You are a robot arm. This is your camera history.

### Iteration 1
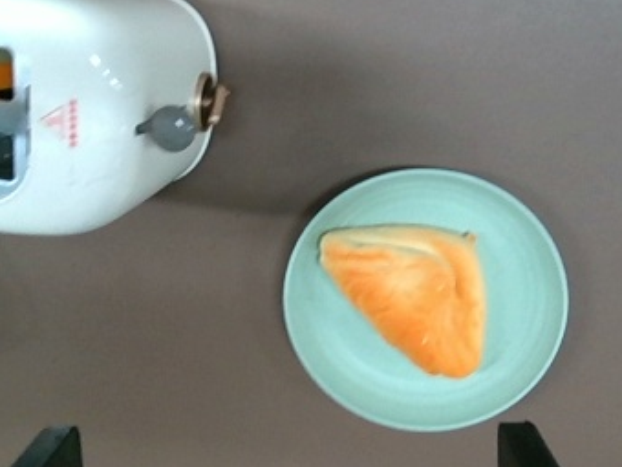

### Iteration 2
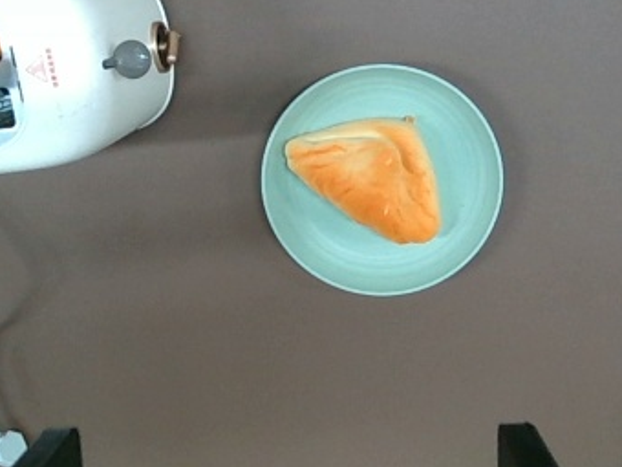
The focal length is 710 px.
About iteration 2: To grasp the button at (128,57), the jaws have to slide left.
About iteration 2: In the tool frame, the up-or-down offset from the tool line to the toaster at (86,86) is 7 centimetres up.
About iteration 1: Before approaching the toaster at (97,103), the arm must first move 11 centimetres left and 6 centimetres up.
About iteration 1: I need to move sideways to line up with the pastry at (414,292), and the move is 6 centimetres right.
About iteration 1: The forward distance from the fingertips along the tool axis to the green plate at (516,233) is 34 centimetres.
